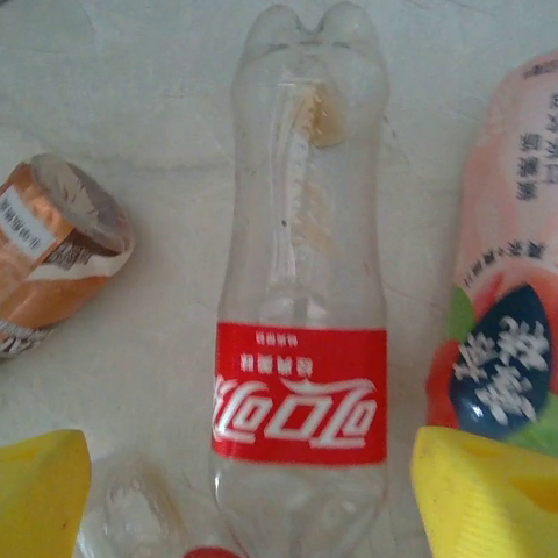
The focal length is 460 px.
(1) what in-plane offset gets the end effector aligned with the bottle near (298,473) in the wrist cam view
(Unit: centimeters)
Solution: 1.7 cm right, 5.1 cm down
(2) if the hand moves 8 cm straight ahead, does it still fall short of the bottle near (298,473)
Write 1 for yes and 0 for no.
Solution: 0
